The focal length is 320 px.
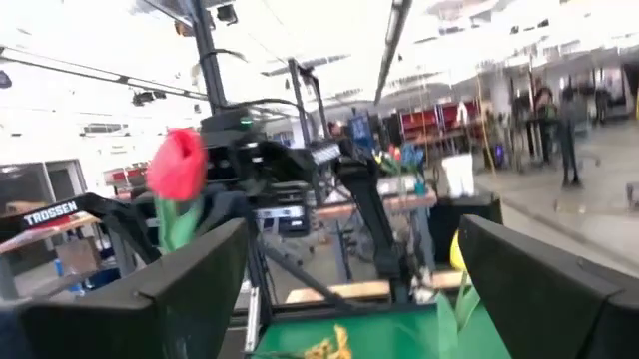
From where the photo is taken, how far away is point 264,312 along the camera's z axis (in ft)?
2.827

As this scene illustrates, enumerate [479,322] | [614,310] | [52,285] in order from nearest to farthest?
[614,310] → [479,322] → [52,285]

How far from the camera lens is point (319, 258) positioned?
11.365 ft

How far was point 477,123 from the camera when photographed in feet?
15.850

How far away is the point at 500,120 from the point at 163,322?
5542 mm

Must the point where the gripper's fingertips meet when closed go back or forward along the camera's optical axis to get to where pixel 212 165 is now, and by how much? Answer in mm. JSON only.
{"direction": "forward", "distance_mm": 224}

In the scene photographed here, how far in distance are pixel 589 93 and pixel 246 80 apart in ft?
15.925

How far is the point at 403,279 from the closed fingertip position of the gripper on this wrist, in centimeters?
72.4

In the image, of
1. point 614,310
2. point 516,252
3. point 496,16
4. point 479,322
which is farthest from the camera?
point 496,16

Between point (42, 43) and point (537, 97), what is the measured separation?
5964mm

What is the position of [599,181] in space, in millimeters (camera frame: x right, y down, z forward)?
(3487, 54, 3952)

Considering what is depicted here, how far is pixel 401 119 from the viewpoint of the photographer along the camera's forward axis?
189.05 inches

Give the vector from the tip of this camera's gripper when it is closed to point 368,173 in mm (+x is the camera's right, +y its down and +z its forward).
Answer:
(94, -28, 547)

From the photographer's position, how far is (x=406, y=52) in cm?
464.6

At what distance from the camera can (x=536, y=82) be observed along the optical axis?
461.5cm

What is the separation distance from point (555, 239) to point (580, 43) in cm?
329.0

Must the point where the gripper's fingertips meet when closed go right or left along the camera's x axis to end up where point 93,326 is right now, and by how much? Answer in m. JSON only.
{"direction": "left", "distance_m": 0.041}

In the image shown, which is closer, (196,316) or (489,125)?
(196,316)

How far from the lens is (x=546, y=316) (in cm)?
7.0

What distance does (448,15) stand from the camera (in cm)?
445.5

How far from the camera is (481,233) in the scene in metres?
0.092

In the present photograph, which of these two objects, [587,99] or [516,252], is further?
[587,99]

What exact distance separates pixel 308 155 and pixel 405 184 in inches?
69.49

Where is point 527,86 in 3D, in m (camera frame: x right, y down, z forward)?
(3.049, -1.327, 4.645)

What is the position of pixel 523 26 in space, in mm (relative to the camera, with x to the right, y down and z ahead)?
(2874, -2109, 4457)

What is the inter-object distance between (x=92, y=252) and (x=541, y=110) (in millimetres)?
6102

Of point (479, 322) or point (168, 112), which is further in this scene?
point (168, 112)
